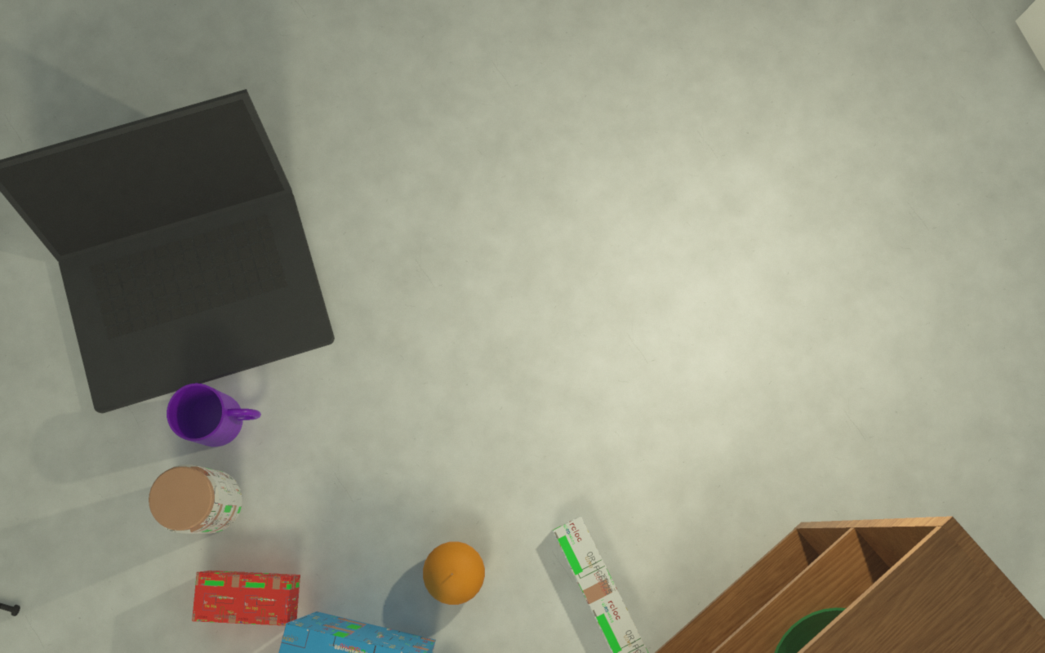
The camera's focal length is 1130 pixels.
- camera range to the box @ [246, 597]: 150 centimeters
- the laptop @ [173, 248] z distance from camera: 164 centimeters
- estimated depth of the mug @ [205, 414]: 161 centimeters
- the spot at pixel [558, 2] depth from viewpoint: 173 centimeters
- the spot at pixel [140, 253] camera distance: 164 centimeters
- camera depth of the jar @ [194, 499]: 144 centimeters
- depth reading for the spot at pixel [575, 434]: 161 centimeters
